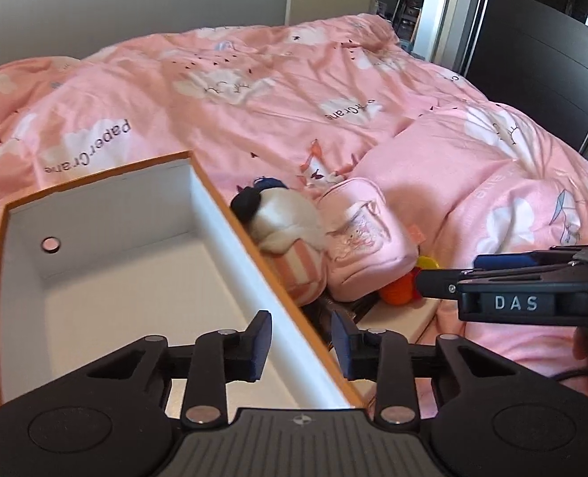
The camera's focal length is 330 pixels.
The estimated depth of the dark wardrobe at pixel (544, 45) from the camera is 123.0 centimeters.
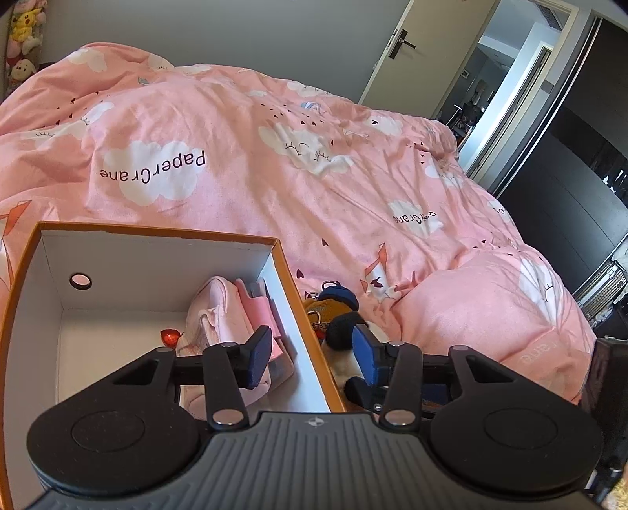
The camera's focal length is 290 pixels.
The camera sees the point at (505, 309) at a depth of 34.3 centimeters.
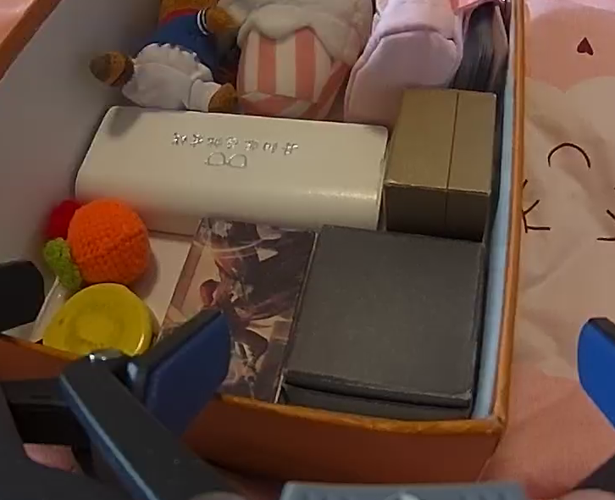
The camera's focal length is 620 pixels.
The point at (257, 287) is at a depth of 27.2 centimeters.
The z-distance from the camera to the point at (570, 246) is 29.3 centimeters.
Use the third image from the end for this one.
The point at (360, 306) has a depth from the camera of 33.0 centimeters.
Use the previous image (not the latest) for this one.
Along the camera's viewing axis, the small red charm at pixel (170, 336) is 24.9 centimeters out.
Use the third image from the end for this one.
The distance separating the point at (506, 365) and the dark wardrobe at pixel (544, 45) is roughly 211.5 centimeters.
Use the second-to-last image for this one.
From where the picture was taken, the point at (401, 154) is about 85.5 centimeters away.
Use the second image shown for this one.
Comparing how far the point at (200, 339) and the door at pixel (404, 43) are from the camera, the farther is the door at pixel (404, 43).
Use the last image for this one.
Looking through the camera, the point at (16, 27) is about 25.2 centimeters away.
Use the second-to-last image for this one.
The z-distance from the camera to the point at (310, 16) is 137.6 centimeters.
